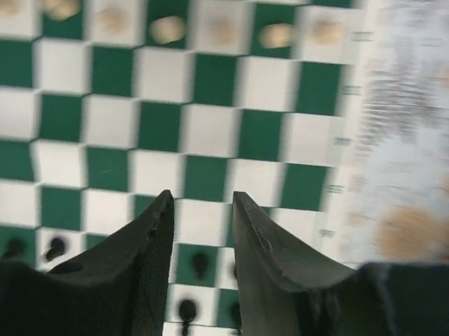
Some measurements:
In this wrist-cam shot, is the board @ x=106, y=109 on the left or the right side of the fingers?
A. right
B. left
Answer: B. left
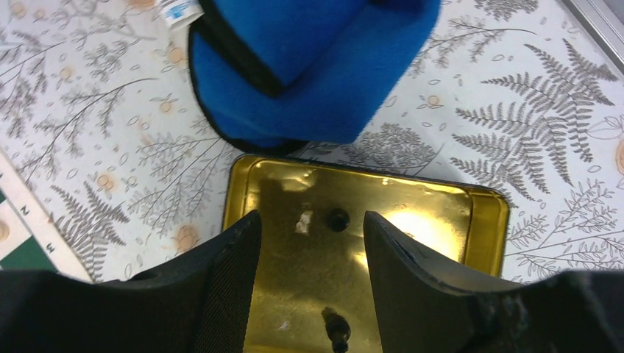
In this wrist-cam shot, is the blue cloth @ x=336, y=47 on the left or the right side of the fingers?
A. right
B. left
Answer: A. right
